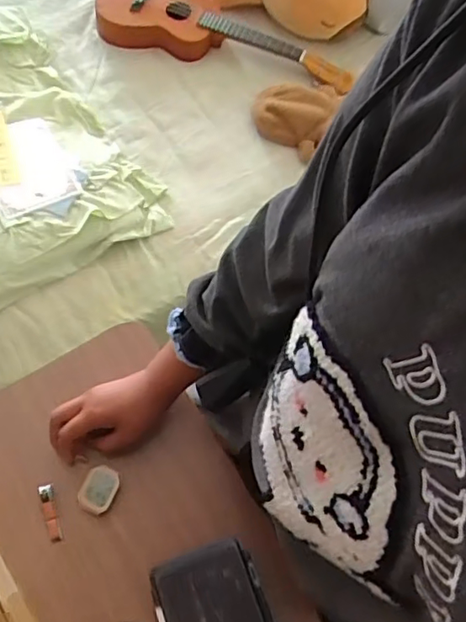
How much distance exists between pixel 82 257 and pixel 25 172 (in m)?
0.21

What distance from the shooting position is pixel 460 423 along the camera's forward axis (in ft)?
0.80

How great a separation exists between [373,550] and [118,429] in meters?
0.37

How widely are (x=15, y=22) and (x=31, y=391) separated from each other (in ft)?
3.44

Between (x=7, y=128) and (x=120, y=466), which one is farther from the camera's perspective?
(x=7, y=128)

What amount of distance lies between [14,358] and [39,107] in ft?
1.80

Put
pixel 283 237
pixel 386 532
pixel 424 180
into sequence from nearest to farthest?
1. pixel 424 180
2. pixel 386 532
3. pixel 283 237

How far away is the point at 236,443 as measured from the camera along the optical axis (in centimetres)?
59.7

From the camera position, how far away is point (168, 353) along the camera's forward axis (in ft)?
2.01

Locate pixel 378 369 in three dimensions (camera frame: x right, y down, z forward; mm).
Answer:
(67, 26, 273)

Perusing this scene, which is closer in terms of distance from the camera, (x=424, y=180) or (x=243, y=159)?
(x=424, y=180)

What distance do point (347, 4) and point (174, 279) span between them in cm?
74.4

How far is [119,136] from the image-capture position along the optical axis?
1251 mm

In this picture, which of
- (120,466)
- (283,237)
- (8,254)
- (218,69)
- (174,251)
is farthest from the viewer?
(218,69)

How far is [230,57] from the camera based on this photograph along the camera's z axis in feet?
4.36

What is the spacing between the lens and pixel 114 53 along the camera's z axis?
1.36 meters

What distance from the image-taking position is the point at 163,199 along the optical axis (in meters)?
1.18

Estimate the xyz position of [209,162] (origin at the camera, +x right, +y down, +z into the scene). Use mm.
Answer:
(-52, -319, 1237)

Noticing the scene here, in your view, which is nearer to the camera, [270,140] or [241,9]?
[270,140]

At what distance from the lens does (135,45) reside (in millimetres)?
1352

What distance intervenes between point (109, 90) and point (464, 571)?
4.250 feet

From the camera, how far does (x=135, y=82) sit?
1.33 meters

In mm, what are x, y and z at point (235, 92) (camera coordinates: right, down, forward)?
(4, -483, 1277)
